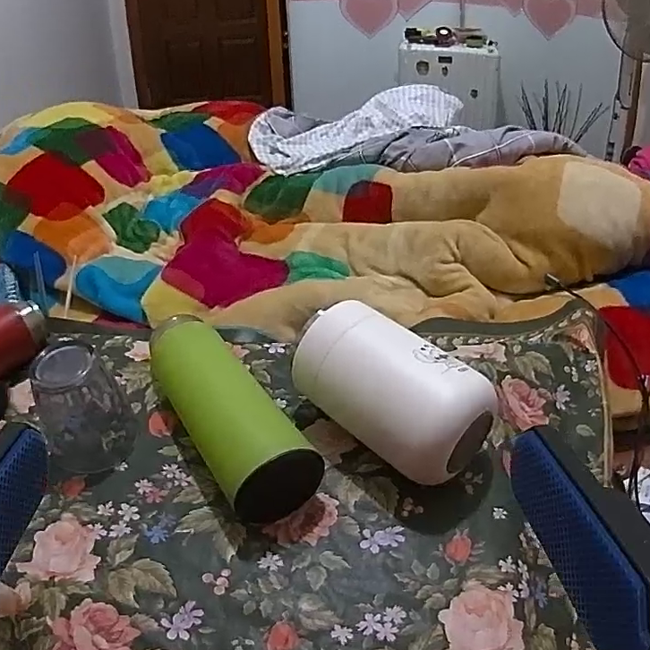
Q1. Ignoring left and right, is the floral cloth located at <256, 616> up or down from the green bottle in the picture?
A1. Down.

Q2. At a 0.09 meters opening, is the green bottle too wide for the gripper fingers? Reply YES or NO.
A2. NO.

